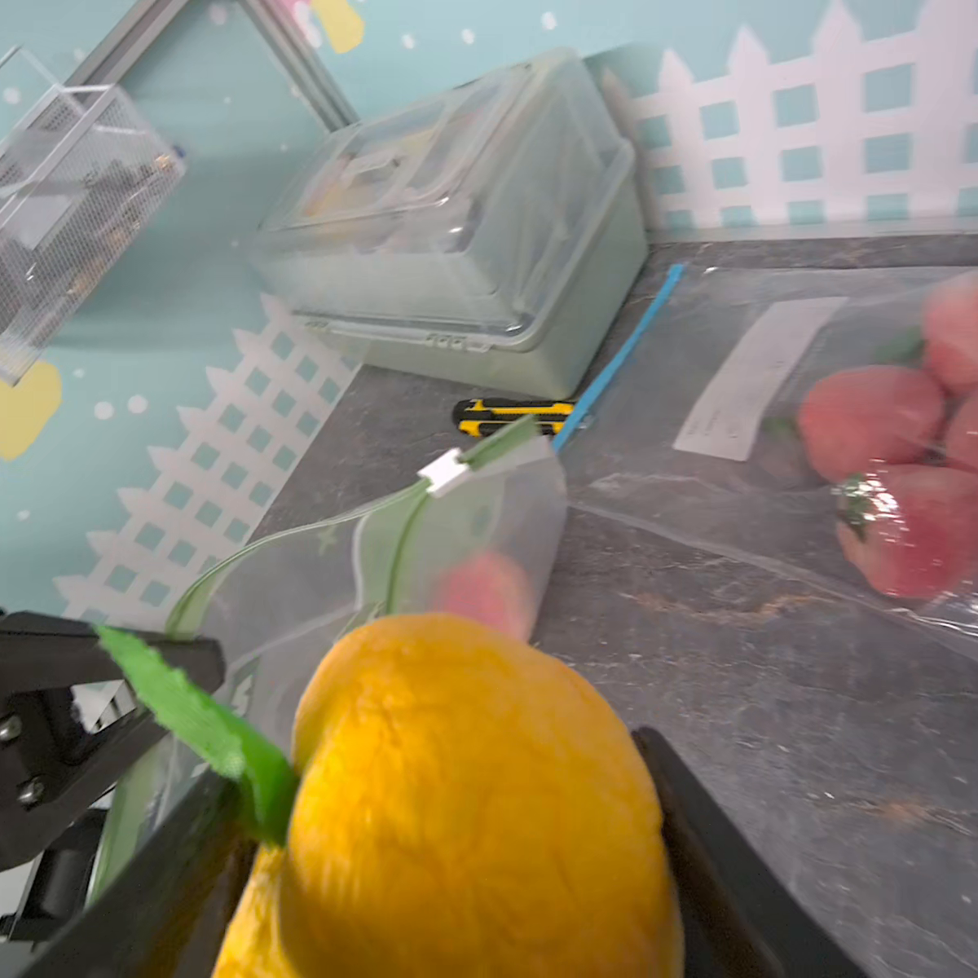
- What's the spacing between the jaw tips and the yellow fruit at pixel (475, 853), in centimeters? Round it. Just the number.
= 3
